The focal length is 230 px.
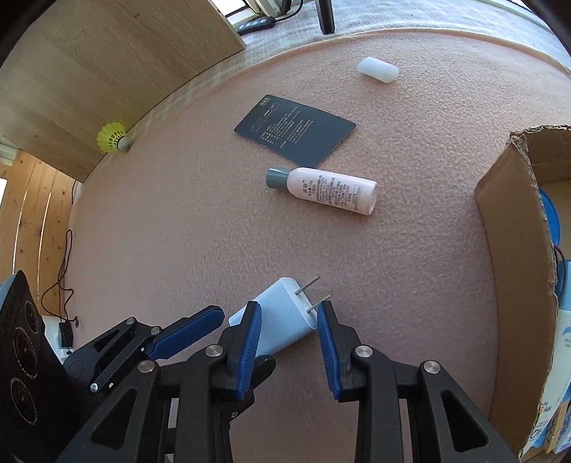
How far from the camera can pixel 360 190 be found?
0.383ft

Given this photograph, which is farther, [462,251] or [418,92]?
[418,92]

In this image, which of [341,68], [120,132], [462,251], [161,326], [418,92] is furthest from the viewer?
[120,132]

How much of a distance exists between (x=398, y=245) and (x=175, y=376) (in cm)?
12.9

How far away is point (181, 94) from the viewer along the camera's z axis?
0.269 metres

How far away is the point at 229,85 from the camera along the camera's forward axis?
0.713 ft

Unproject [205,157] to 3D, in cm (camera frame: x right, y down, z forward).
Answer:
(-7.6, -7.3, 20.3)

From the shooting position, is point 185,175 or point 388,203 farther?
point 185,175

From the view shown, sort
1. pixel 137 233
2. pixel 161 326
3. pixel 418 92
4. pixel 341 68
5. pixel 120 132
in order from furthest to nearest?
pixel 120 132 → pixel 137 233 → pixel 161 326 → pixel 341 68 → pixel 418 92

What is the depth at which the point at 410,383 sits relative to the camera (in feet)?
0.192

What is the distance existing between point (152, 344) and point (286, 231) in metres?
0.117

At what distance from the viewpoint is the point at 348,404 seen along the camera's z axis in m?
0.110

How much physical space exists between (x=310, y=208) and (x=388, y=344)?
0.098 meters

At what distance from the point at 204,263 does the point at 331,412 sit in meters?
0.148

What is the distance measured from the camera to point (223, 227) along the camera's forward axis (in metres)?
0.175

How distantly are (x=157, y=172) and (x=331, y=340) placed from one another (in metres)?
0.259

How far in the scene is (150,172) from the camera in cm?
24.5

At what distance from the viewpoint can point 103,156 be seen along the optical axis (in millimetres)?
374

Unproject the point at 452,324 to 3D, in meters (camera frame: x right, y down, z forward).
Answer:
(0.097, 0.052, 0.098)

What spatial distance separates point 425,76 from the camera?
0.131m

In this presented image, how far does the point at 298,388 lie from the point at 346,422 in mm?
42

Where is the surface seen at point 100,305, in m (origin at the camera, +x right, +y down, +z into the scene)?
(-0.294, 0.109, 0.258)
